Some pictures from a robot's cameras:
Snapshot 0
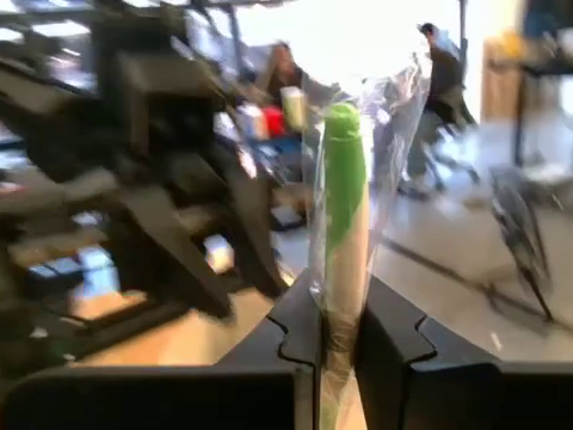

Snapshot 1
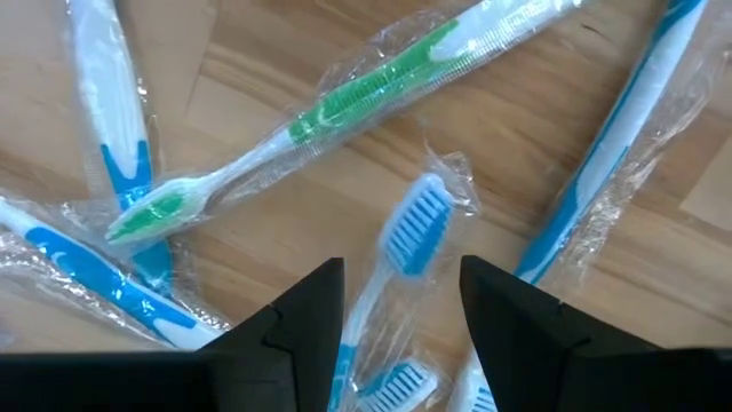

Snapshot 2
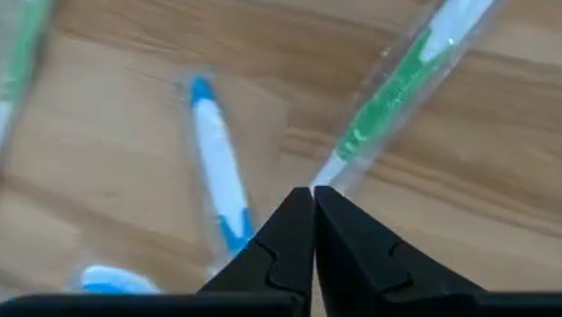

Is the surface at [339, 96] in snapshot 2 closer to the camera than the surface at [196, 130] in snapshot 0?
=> yes
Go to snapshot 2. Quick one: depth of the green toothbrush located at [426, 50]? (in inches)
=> roughly 6.3 in
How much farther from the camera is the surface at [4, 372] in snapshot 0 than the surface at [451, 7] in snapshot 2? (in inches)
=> 14.5 in
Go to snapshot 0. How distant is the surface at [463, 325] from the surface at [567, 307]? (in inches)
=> roughly 19.5 in
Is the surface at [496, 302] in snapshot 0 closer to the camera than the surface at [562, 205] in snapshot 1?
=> no
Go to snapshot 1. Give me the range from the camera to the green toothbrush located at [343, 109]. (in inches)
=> roughly 4.6 in
